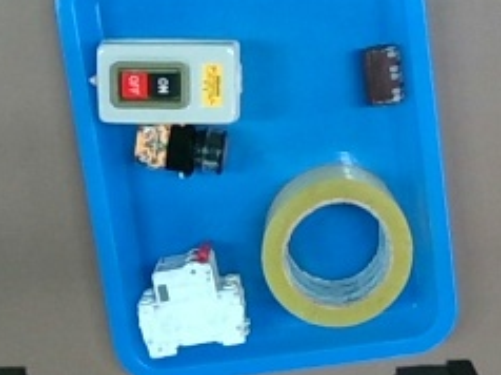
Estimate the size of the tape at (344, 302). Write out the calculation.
True size: about 11.9 cm
Edges: (336, 165), (336, 327)
Apparent size = 327 - 165 = 162 px
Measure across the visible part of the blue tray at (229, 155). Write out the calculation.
True size: about 26.1 cm
Edges: (85, 175), (435, 128)
Apparent size = sqrt((435 - 85)^2 + (175 - 128)^2) = 353 px
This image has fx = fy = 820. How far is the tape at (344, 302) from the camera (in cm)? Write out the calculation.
Depth = focal length * true size / apparent size = 820 * 11.9 / 162 = 60.2 cm
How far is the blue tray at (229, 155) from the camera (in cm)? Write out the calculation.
Depth = focal length * true size / apparent size = 820 * 26.1 / 353 = 60.6 cm
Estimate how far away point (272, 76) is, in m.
0.623
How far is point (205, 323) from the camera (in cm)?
61.4
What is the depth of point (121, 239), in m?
0.619
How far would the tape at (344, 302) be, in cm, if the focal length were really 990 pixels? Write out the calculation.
Depth = focal length * true size / apparent size = 990 * 11.9 / 162 = 72.7 cm
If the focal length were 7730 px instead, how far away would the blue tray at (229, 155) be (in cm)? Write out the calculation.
Depth = focal length * true size / apparent size = 7730 * 26.1 / 353 = 571.5 cm
